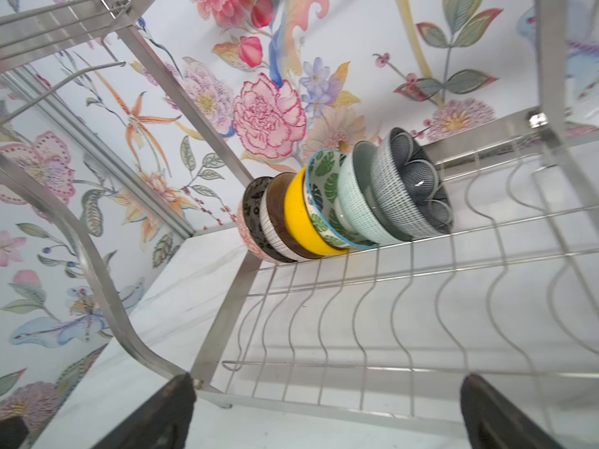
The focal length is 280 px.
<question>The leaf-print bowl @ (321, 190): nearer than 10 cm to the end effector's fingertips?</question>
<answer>No</answer>
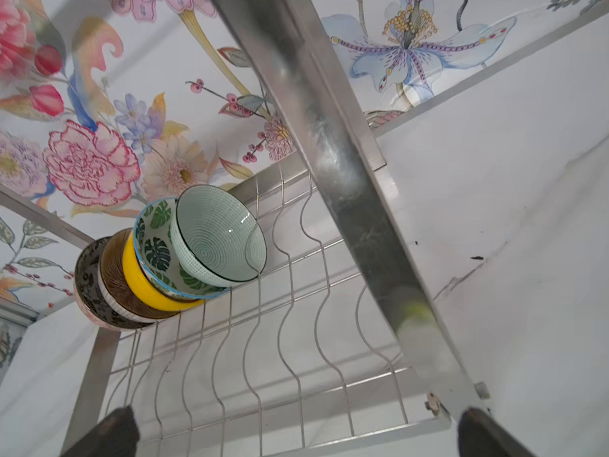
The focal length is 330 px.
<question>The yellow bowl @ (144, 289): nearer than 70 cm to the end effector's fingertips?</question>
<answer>Yes</answer>
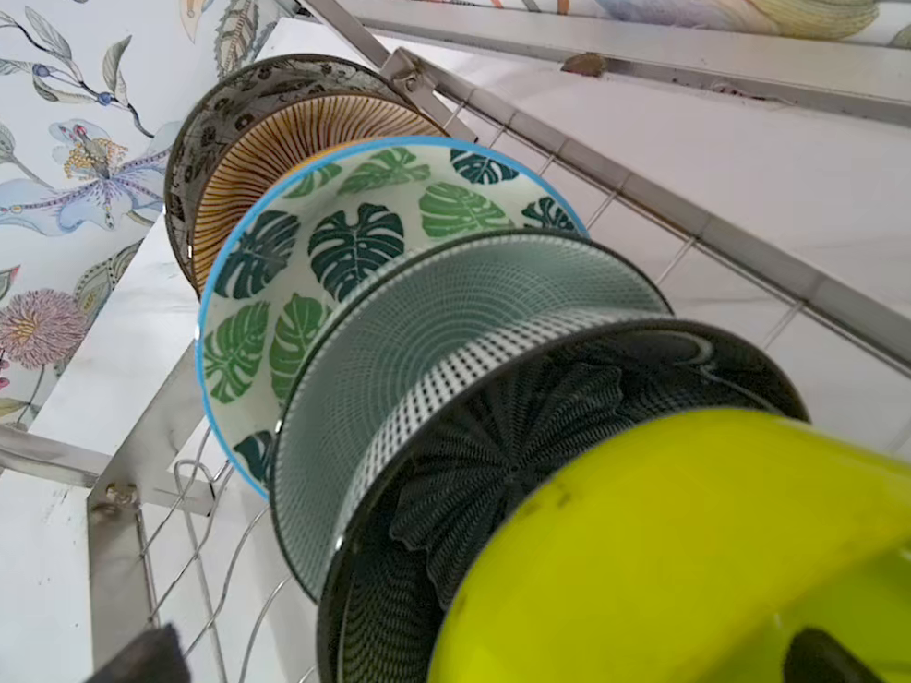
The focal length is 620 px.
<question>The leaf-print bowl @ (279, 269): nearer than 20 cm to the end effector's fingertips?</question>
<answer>Yes</answer>
